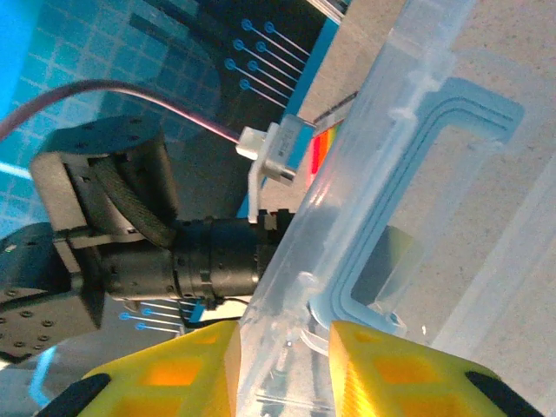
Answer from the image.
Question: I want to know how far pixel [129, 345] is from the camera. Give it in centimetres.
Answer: about 71.7 cm

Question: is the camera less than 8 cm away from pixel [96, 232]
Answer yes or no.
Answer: no

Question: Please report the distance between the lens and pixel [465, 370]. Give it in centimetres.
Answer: about 6.3 cm

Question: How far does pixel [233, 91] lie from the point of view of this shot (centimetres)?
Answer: about 63.0 cm

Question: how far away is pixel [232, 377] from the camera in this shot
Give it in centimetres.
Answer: about 8.1 cm

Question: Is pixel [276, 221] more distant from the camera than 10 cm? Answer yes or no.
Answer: yes

